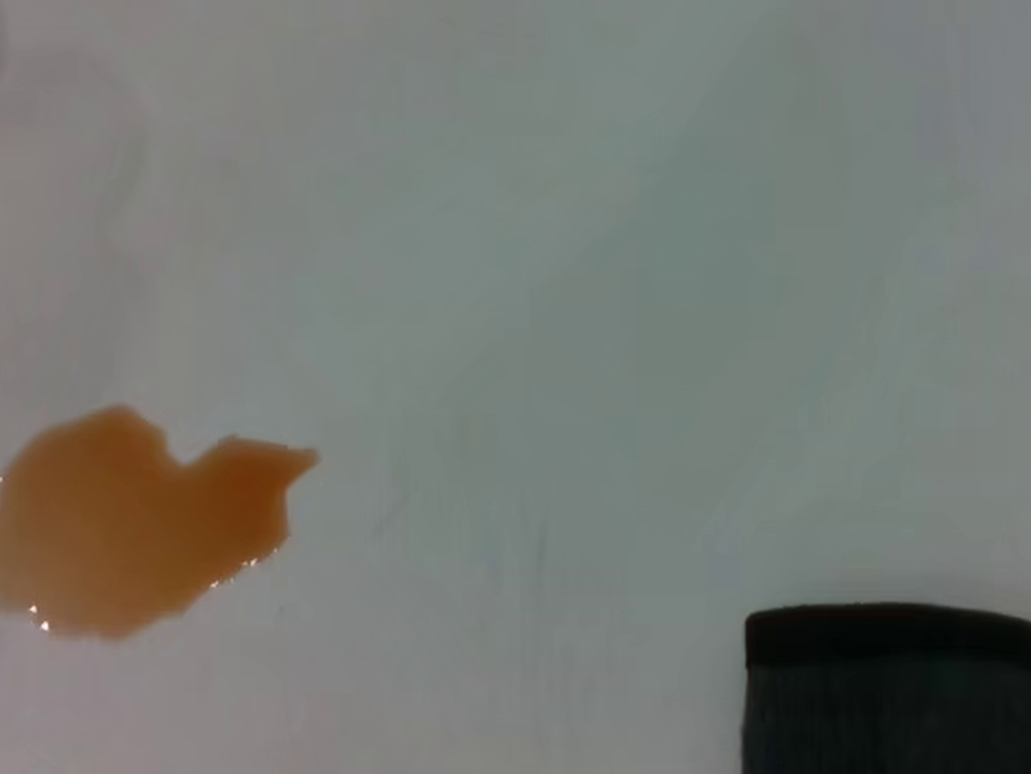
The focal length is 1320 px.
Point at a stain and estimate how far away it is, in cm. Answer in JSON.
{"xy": [105, 533], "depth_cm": 27.5}
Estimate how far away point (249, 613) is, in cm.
26.3
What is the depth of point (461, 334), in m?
0.287
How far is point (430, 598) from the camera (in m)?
0.259
